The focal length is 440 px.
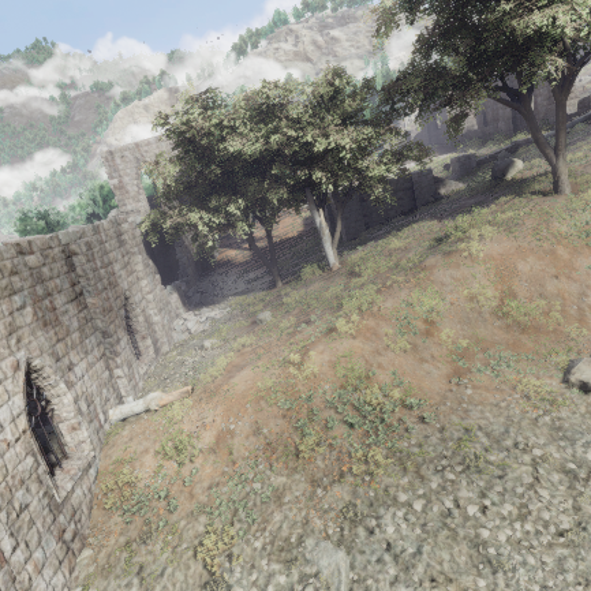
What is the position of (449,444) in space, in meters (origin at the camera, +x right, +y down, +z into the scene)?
(3.71, 3.63, 10.69)

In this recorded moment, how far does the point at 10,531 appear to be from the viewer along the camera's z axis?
802 cm

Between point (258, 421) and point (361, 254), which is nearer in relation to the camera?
point (258, 421)

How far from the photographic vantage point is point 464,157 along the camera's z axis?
108 ft

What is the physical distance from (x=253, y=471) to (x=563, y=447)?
24.0 feet

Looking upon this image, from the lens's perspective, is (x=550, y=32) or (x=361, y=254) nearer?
(x=550, y=32)

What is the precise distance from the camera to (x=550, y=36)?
16339 millimetres

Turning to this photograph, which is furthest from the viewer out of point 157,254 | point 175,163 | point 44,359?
point 157,254

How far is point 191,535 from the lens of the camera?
385 inches

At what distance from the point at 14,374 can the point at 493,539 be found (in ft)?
35.0

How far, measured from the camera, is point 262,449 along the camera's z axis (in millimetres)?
11137

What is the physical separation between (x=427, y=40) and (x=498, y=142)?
25578 mm

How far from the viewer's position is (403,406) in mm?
11799

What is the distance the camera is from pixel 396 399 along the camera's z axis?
11985 mm

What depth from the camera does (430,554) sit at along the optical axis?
8.60 m

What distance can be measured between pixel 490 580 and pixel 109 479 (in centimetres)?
903

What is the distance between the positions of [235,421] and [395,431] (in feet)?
13.9

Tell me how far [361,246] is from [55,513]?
17166mm

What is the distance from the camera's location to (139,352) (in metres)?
18.1

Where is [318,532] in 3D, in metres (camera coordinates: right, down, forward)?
(0.49, 5.16, 9.28)

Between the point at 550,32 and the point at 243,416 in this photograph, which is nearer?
the point at 243,416

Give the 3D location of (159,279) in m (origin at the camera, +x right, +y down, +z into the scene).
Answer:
(-7.15, -0.81, 22.40)

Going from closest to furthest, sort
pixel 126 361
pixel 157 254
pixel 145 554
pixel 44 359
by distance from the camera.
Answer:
1. pixel 145 554
2. pixel 44 359
3. pixel 126 361
4. pixel 157 254
